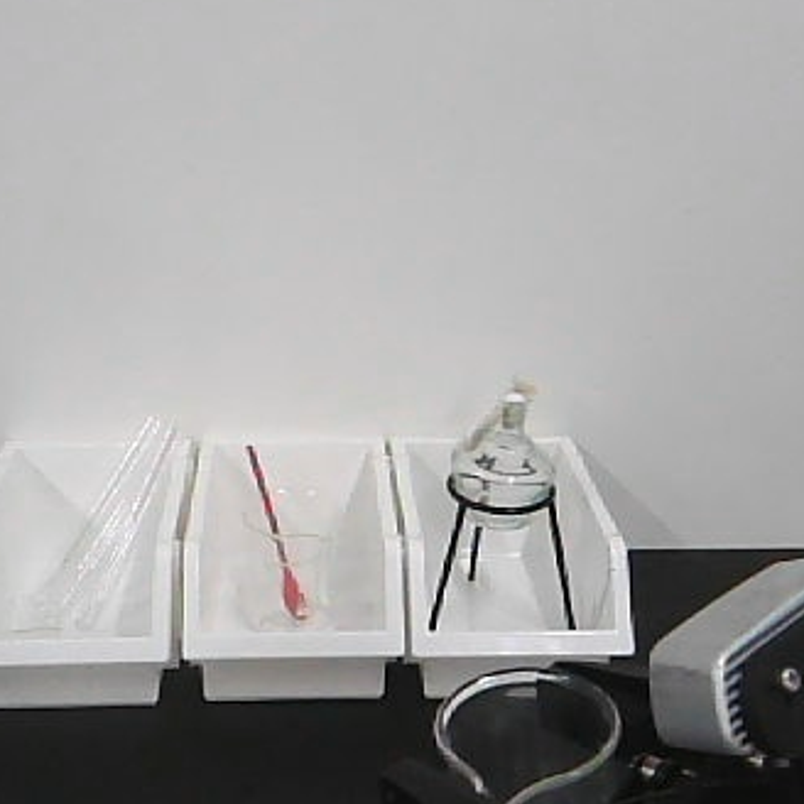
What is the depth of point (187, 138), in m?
0.913
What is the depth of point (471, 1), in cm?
87.9
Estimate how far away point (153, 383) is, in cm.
99.0
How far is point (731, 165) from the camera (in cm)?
93.9
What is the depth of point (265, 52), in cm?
88.9
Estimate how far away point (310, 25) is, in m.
0.880
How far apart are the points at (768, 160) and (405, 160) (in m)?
0.285
